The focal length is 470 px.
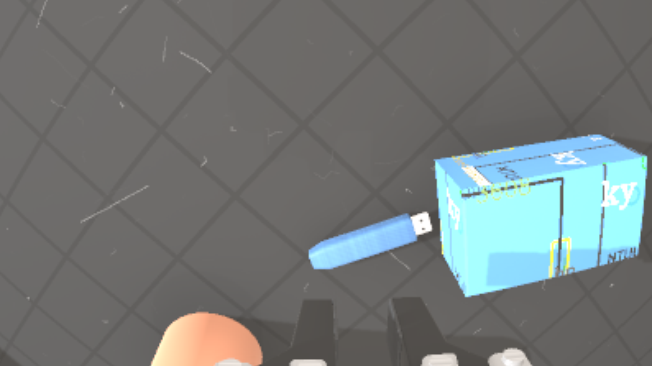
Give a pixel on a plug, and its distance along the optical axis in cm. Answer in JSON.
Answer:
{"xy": [368, 240], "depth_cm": 17.5}

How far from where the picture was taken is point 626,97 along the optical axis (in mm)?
168

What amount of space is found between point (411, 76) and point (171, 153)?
94 millimetres

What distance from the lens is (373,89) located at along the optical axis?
16.6cm

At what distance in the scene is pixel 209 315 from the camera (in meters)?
0.19

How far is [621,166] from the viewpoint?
0.14m

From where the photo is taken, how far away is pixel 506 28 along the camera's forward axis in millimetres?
159

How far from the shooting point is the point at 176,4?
0.504 feet

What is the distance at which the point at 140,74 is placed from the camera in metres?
0.16

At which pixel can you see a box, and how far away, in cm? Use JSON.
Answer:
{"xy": [539, 210], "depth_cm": 14.4}

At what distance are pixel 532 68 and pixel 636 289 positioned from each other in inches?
5.17

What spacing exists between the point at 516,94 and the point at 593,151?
0.04 metres

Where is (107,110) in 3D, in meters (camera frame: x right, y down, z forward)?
(-0.084, -0.028, 0.165)

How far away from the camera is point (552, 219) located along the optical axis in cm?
14.5

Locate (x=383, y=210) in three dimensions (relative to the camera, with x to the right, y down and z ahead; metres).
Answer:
(0.022, 0.011, 0.181)
